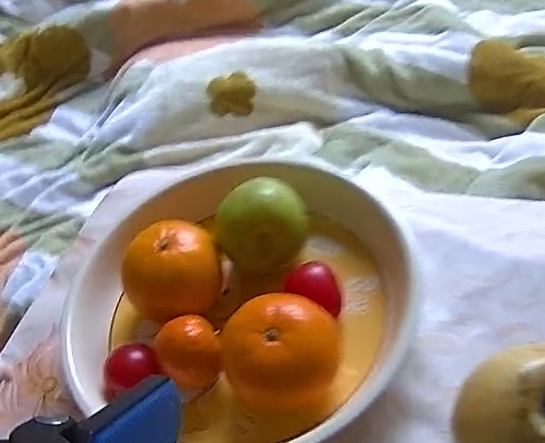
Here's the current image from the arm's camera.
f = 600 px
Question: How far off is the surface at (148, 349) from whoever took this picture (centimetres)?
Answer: 30.5 cm

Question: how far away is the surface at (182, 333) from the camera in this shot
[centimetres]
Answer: 29.2 cm

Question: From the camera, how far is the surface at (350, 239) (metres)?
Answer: 0.349 m

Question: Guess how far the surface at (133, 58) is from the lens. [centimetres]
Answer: 87.2 cm

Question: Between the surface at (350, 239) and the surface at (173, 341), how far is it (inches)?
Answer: 4.7 in

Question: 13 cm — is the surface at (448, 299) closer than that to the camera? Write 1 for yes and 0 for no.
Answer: 0

